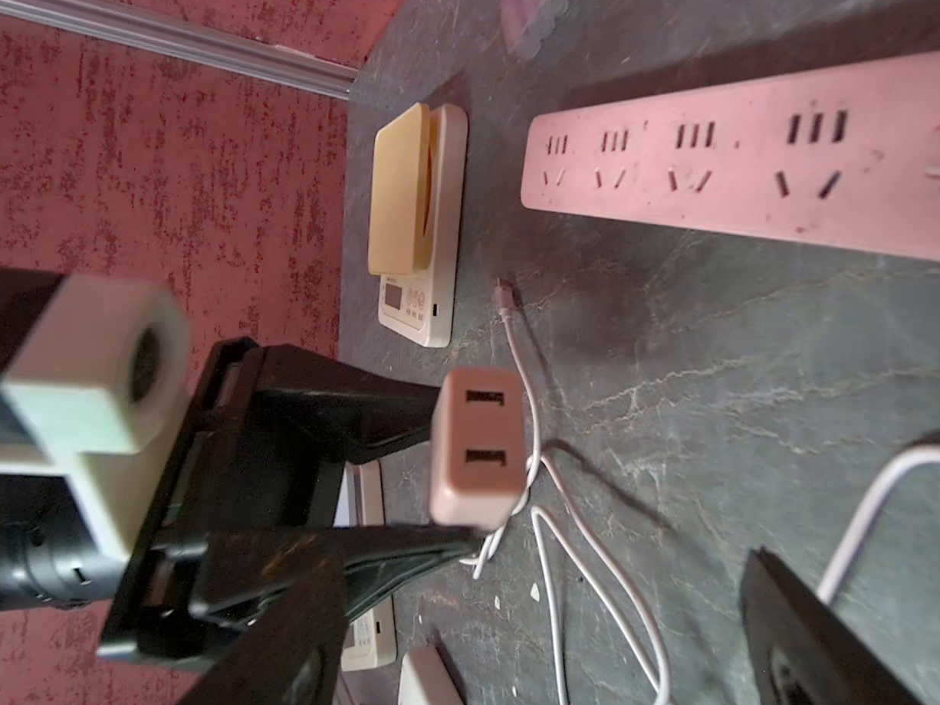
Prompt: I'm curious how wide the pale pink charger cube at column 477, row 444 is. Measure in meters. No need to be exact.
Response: around 0.03 m

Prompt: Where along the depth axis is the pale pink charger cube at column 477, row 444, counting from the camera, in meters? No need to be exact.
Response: around 0.15 m

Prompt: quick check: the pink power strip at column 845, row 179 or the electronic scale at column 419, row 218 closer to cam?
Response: the pink power strip

